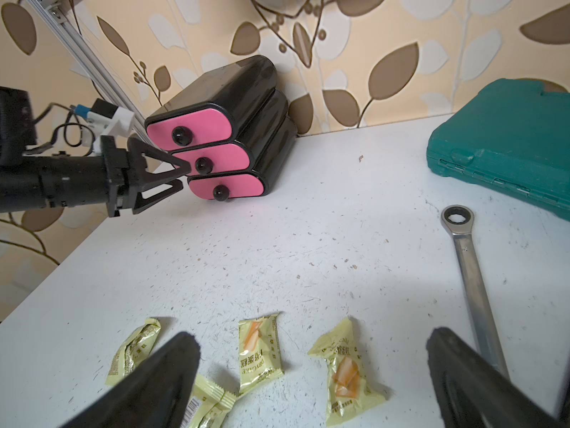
Prompt: What distance is the surface at x=550, y=159 from the camera at in cm? Use a full sentence.
Response: In this image, the depth of the surface at x=550, y=159 is roughly 23.3 centimetres.

Prompt: Where along the depth axis is the surface at x=443, y=19, counting from the camera in cm? Use a full sentence.
Response: The estimated depth of the surface at x=443, y=19 from the camera is 35.5 centimetres.

Prompt: What's the range from the camera to the surface at x=267, y=355 in cm? Use a full sentence.
Response: The surface at x=267, y=355 appears at a camera distance of 26.4 centimetres.

